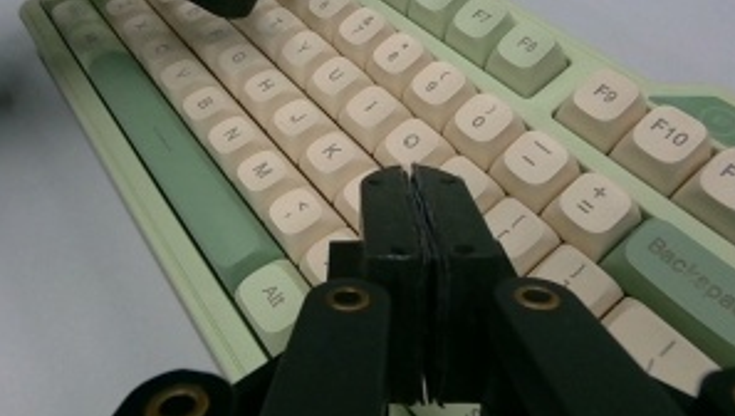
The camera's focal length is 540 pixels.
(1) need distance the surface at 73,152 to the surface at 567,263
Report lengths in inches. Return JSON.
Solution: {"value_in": 7.5}
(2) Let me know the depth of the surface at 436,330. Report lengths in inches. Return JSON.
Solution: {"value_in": 3.0}
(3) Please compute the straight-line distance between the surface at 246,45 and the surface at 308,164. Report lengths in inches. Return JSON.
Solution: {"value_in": 2.4}
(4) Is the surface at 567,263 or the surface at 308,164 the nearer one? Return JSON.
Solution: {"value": "surface at 567,263"}
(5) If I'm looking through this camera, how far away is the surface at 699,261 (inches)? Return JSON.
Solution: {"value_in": 4.7}
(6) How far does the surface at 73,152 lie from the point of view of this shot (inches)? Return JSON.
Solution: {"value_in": 8.5}
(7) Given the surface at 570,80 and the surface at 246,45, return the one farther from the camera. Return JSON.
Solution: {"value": "surface at 246,45"}
